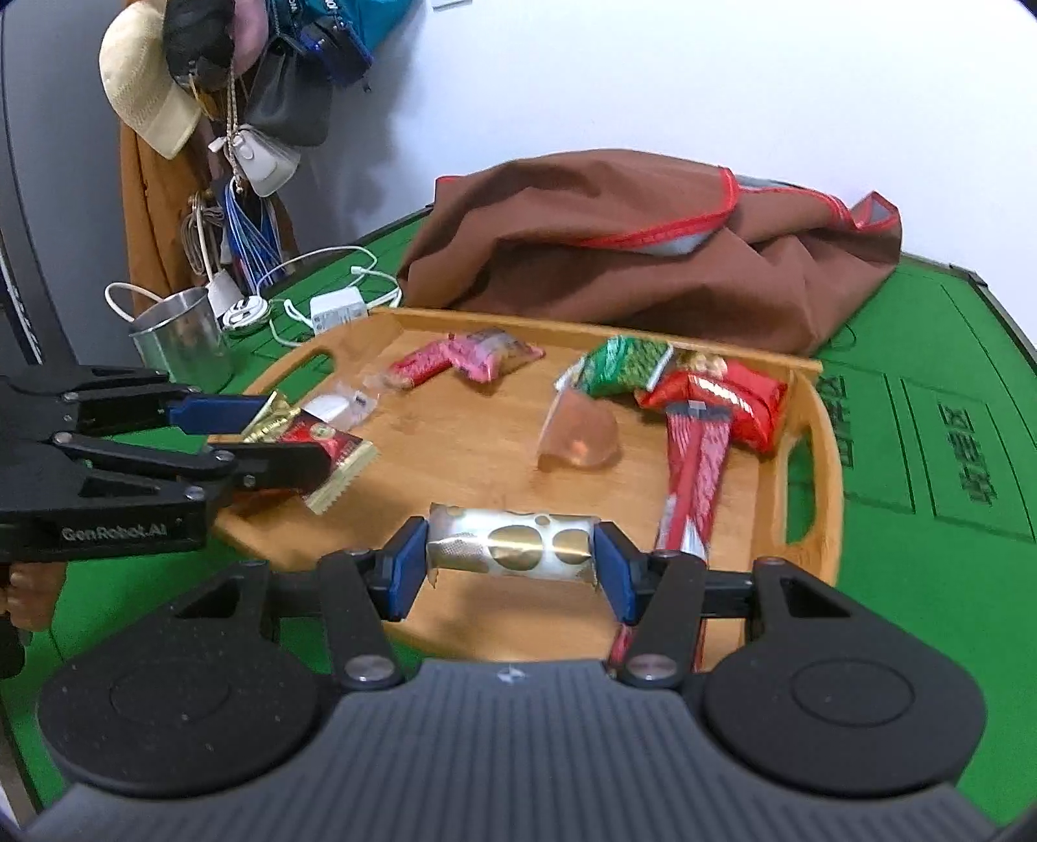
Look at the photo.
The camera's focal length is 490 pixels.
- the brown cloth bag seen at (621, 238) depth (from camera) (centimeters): 31.6
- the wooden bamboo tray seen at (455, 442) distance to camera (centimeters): 28.9
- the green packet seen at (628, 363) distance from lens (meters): 0.284
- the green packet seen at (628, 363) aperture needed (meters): 0.058
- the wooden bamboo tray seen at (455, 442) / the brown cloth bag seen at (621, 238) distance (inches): 7.1
